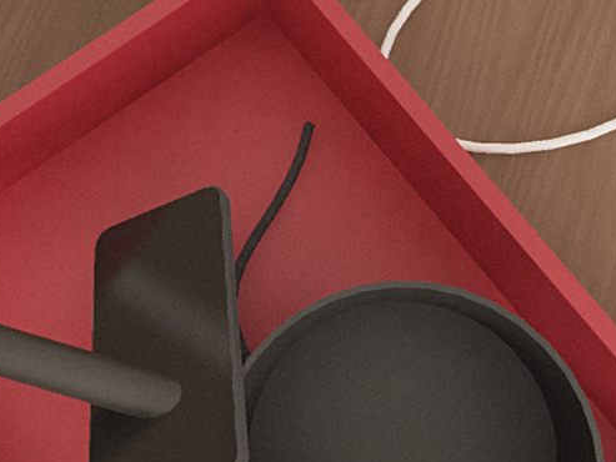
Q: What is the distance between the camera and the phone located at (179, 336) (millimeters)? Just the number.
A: 475
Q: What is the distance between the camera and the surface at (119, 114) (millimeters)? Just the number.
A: 601
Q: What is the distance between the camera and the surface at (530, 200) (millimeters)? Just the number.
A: 605
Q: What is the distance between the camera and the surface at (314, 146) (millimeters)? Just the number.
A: 603
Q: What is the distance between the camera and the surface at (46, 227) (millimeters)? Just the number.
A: 581
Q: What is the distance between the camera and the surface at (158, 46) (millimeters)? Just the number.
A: 565
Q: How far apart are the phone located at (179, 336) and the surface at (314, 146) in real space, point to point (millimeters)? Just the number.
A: 172
